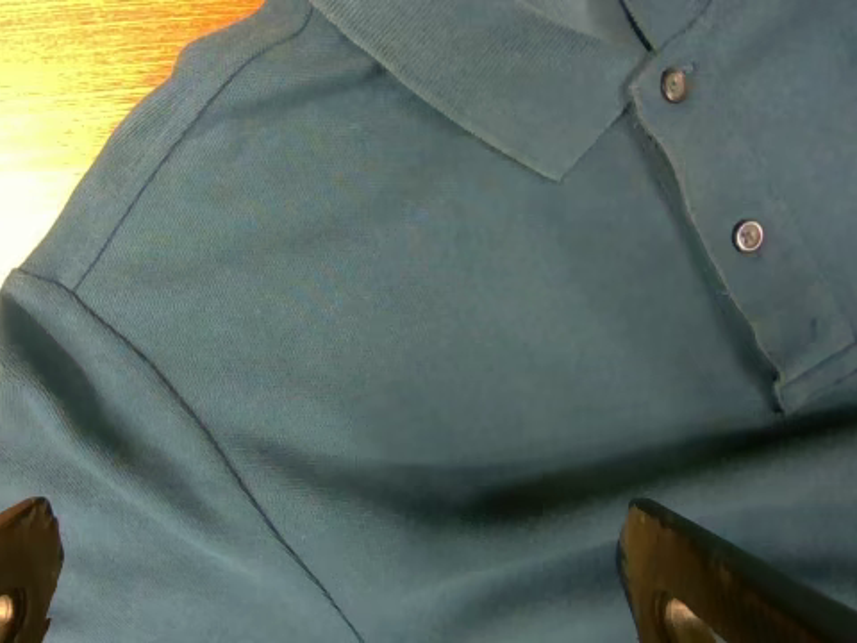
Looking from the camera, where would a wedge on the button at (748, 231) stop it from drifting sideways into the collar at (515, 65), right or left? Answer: left
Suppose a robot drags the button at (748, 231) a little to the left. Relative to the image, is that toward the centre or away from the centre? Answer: toward the centre
